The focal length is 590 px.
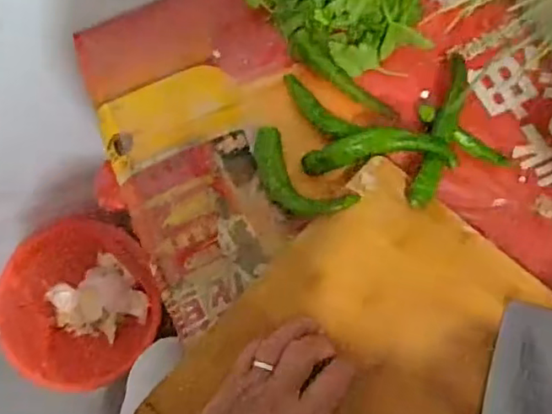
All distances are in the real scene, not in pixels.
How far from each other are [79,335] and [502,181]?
69.7 cm

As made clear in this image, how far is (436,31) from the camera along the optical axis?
21.61 inches

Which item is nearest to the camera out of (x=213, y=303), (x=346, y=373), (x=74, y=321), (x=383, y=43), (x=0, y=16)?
(x=346, y=373)

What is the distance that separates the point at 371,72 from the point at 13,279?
643mm

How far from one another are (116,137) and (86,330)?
1.681ft

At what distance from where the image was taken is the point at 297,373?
0.426 m

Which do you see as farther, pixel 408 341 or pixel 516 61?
pixel 516 61

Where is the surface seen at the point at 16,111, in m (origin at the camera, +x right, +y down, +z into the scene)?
(-0.538, -0.198, 1.171)

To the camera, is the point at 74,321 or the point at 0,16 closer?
the point at 74,321

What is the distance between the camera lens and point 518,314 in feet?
1.557

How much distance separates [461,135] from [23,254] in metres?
0.680

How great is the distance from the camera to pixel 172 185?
1.705ft

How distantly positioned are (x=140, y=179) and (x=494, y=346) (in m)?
0.322

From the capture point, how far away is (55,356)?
91.6 cm

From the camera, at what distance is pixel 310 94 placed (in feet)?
1.750

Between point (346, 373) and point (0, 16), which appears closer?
point (346, 373)

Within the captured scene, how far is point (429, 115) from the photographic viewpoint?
1.756 feet

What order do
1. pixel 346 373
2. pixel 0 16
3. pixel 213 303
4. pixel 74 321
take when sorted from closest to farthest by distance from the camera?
pixel 346 373, pixel 213 303, pixel 74 321, pixel 0 16

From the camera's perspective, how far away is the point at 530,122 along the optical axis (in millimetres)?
546

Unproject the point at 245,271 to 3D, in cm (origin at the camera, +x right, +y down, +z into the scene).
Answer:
(-2.7, 5.5, 49.6)

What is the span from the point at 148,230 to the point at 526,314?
0.314 meters

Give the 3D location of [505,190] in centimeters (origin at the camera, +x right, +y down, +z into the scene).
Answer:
(19.6, -1.3, 53.2)

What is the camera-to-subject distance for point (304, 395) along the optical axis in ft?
1.388
